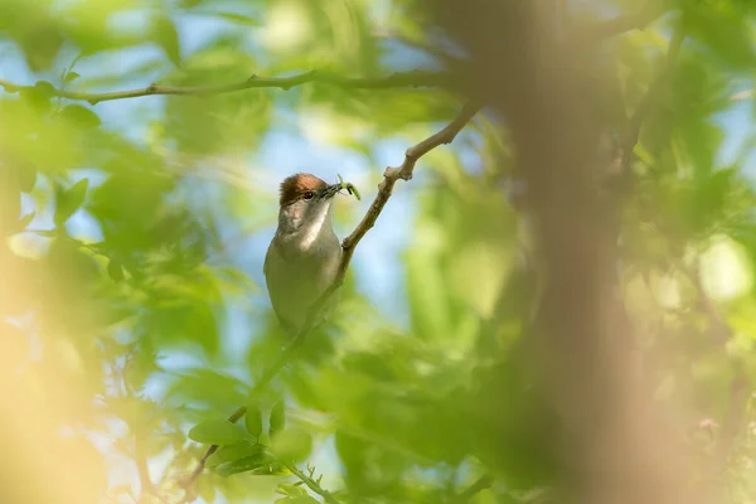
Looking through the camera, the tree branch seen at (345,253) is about 65.0 centimeters away.
